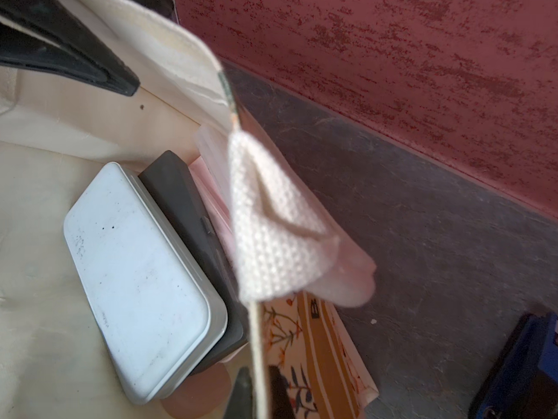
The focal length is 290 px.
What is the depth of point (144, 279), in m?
0.23
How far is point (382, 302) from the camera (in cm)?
36.4
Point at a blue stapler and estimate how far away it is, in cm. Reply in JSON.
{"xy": [525, 385], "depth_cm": 27.2}
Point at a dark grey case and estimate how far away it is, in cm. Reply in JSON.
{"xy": [184, 203], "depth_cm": 26.8}
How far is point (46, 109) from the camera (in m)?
0.22
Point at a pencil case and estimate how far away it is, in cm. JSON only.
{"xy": [135, 275], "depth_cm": 23.3}
